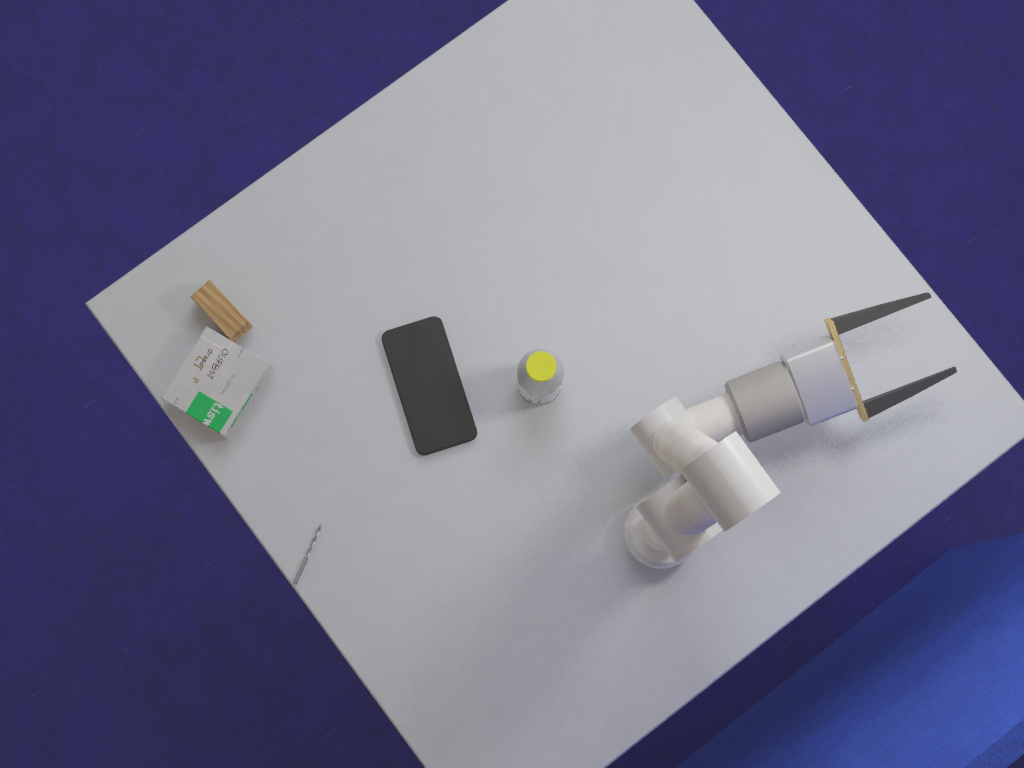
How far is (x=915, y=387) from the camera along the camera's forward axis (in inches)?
61.64

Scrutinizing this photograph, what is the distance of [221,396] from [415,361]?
0.681 feet

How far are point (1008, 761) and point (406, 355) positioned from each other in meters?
0.76

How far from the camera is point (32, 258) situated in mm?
2366

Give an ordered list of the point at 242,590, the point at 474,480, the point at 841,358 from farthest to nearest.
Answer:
1. the point at 242,590
2. the point at 474,480
3. the point at 841,358

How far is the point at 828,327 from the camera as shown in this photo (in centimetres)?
155.0

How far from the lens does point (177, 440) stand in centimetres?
232.0

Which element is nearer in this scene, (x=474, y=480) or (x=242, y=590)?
(x=474, y=480)

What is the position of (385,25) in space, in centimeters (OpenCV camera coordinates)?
(-19.8, -56.1, 243.1)

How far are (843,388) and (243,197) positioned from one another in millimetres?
675

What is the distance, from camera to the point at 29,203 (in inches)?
93.72

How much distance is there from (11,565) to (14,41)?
81.4 centimetres

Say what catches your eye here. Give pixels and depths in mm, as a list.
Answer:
- bottle (540, 377): 1560 mm
- block (221, 311): 1650 mm

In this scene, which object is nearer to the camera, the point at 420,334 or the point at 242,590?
the point at 420,334

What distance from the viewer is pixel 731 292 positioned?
168.5cm

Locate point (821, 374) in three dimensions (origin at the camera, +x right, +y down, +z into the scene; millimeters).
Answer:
(308, -9, 1548)

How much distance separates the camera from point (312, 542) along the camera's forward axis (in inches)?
64.37

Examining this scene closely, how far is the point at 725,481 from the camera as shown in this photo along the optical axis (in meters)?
1.28
